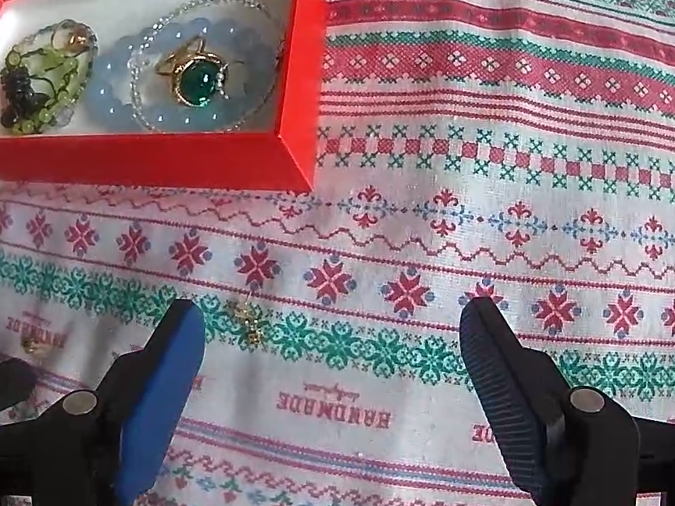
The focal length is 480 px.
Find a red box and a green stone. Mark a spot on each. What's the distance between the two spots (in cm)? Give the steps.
Red box: at (233, 160), depth ≈ 16.2 cm
Green stone: at (198, 83), depth ≈ 16.6 cm
Difference in the image plane ≈ 3.2 cm
Depth difference = 16.6 − 16.2 = 0.4 cm
Distance = √(difference in the image plane² + depth difference²) = √(3.2² + 0.4²) = 3.2 cm
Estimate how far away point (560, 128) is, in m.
0.18
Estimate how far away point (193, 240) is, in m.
0.18
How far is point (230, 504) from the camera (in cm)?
14.4
